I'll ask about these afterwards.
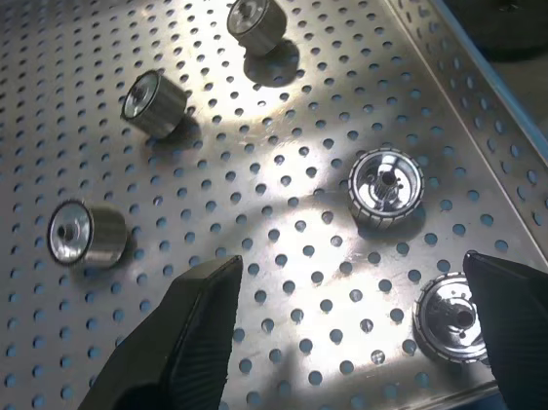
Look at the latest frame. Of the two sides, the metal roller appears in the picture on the left.
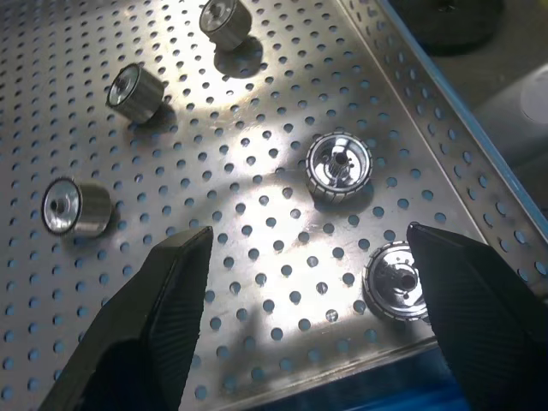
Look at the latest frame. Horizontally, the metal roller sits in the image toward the left.
